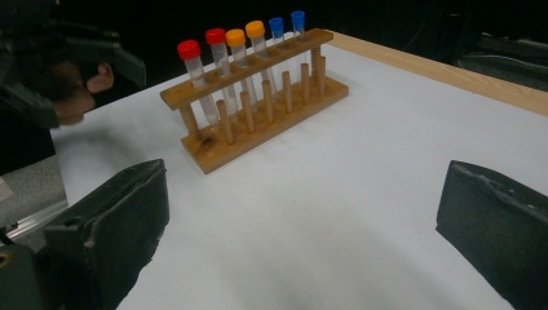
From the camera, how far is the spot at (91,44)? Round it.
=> about 28 cm
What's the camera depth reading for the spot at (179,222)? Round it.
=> about 28 cm
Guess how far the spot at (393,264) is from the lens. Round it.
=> about 23 cm
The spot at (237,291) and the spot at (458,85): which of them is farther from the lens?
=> the spot at (458,85)
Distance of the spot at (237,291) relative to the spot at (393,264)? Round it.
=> about 13 cm
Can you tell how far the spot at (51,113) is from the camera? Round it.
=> about 21 cm
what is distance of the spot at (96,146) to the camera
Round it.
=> about 40 cm
